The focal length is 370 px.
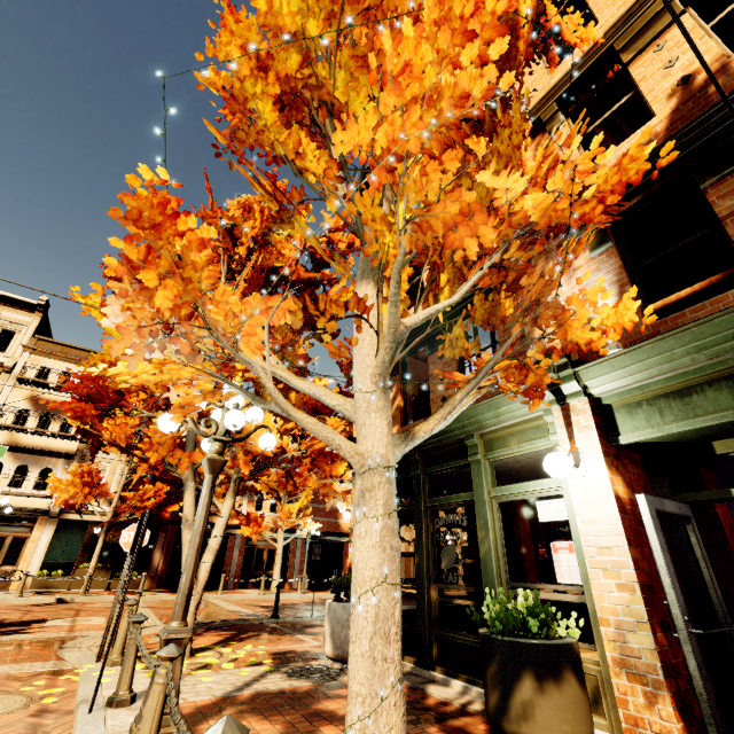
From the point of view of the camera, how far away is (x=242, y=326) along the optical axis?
2467 mm

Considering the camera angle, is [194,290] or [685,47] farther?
[685,47]

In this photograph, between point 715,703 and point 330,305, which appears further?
point 715,703

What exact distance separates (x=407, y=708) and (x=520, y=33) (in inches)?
348

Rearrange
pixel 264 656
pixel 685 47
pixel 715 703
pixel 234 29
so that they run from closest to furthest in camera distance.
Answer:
pixel 234 29, pixel 715 703, pixel 685 47, pixel 264 656

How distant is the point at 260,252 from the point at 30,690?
29.8 feet

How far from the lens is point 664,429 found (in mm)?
4121

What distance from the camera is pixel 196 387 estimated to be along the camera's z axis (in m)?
2.83

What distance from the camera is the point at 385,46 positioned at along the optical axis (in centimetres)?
179

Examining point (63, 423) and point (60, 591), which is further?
point (63, 423)

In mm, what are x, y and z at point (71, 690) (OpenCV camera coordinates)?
(-4039, 4431, 5020)

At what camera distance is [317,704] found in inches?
177

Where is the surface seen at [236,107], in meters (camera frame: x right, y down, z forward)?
(-1.18, -2.35, 3.33)

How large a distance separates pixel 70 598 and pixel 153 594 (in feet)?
10.4

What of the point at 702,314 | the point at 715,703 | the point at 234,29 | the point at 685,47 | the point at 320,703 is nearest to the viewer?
the point at 234,29

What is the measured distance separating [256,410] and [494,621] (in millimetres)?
3988

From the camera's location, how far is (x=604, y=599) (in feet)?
13.1

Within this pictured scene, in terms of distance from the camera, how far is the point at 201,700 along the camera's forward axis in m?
4.49

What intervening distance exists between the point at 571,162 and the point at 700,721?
512 centimetres

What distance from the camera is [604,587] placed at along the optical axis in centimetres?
401

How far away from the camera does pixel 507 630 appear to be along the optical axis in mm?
3908

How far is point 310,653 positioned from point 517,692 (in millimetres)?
4819

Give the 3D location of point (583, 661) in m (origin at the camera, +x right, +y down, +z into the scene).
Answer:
(2.42, 3.30, 4.11)
